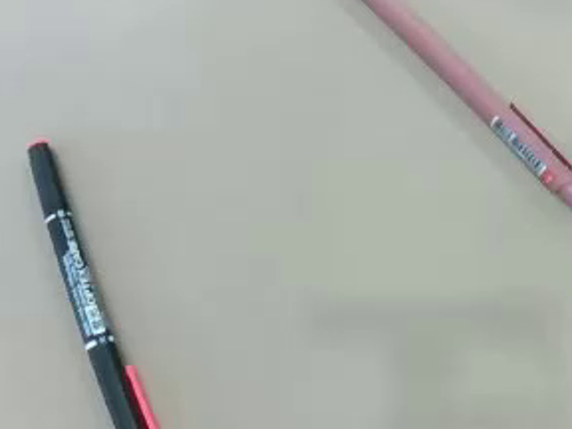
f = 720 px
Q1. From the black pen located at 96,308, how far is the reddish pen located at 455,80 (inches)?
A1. It comes to 6.2 in.

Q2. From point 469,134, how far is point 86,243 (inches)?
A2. It comes to 6.0 in.

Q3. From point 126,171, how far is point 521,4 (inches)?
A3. It comes to 6.6 in.

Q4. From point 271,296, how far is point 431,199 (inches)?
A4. It comes to 2.7 in.

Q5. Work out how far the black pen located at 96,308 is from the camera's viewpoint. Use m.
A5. Approximately 0.261 m.

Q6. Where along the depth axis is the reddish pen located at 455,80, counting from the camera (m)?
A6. The reddish pen located at 455,80 sits about 0.260 m away.

